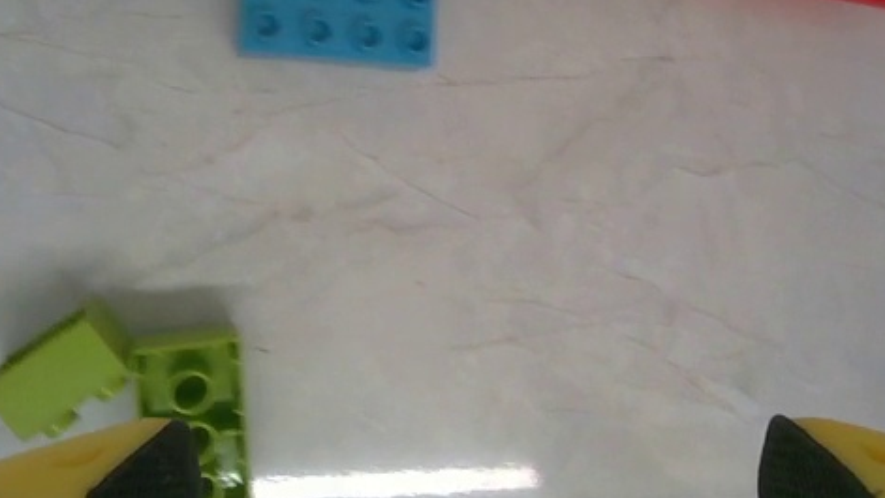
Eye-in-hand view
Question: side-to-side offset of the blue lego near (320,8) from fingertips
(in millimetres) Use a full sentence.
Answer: The sideways correction needed to align the end effector with the blue lego near (320,8) is 49 mm left.

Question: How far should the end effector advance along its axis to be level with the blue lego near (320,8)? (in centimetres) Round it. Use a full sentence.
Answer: To be level with the blue lego near (320,8), the gripper must still advance 17 cm.

